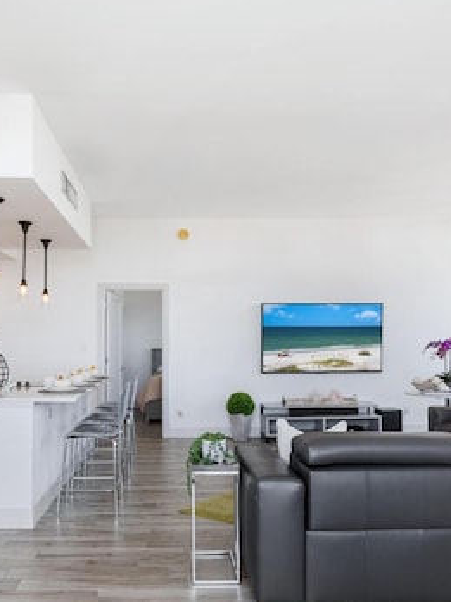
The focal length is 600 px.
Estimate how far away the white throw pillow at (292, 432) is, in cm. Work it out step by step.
Edges: (276, 427), (348, 429)
Physical size: about 38.8 cm
Size in pixels = sqrt((348 - 276)^2 + (429 - 427)^2) = 72 px
Depth = focal length * physical size / size in pixels = 600 * 38.8 / 72 = 323.3 cm
